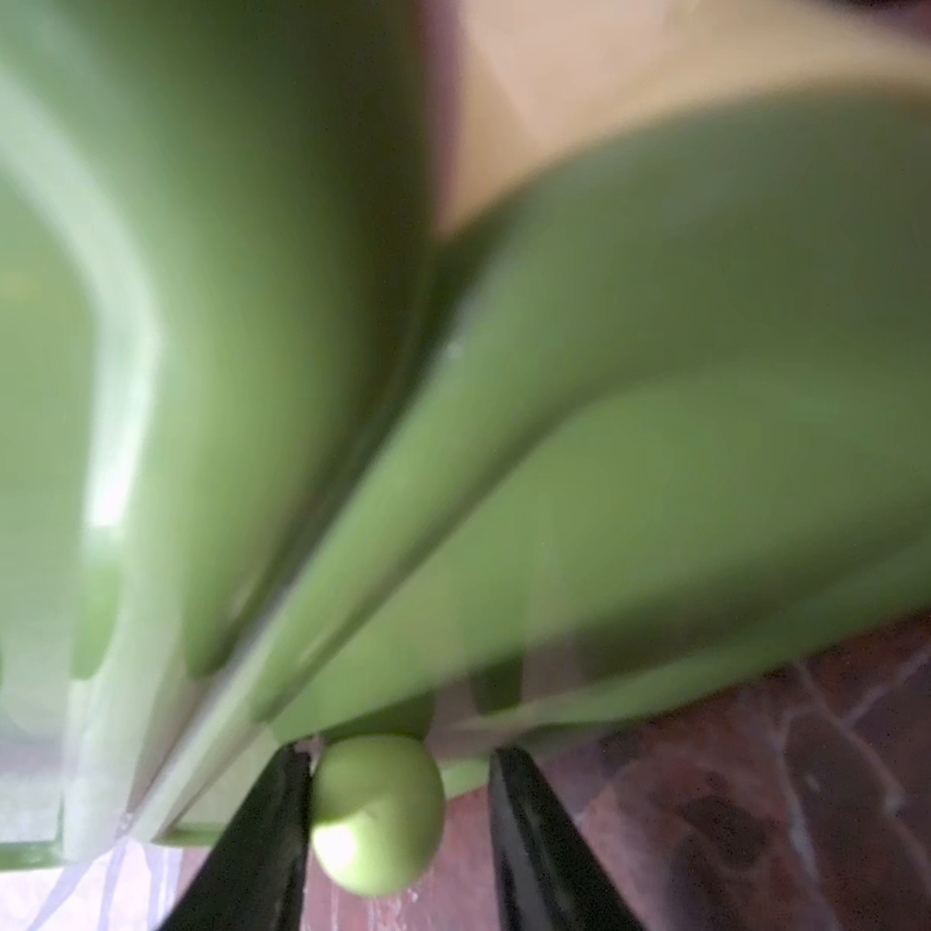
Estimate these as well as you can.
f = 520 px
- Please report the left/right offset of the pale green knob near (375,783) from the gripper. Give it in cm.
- 0.4 centimeters left
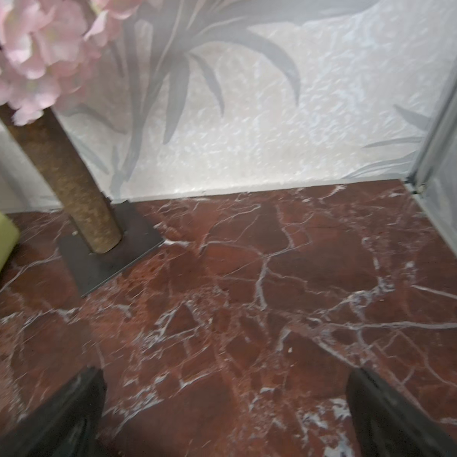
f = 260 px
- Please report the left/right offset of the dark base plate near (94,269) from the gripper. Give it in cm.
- 20.8 centimeters left
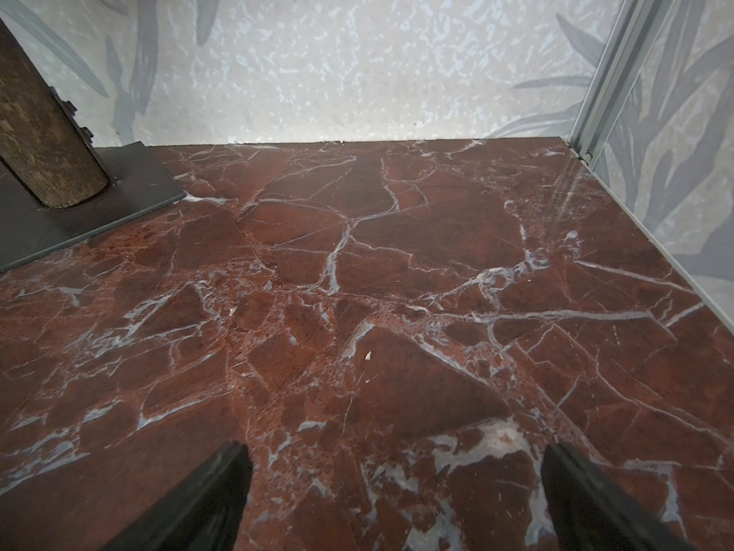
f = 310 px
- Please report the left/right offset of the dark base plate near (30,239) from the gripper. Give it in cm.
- 30.8 centimeters left
